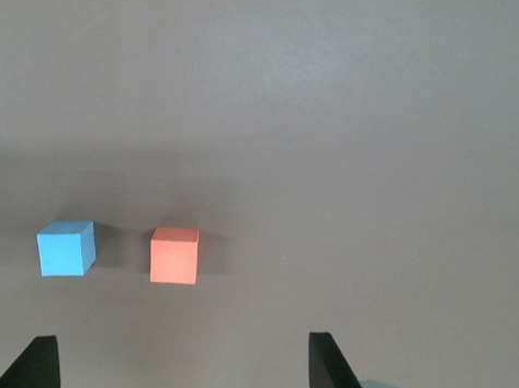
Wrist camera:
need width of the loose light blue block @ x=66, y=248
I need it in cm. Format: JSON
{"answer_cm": 7.8}
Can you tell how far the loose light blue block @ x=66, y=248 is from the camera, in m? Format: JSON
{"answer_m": 0.563}
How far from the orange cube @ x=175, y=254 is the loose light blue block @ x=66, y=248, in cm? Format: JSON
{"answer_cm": 14.5}
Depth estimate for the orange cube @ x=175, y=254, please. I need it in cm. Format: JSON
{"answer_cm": 56.7}
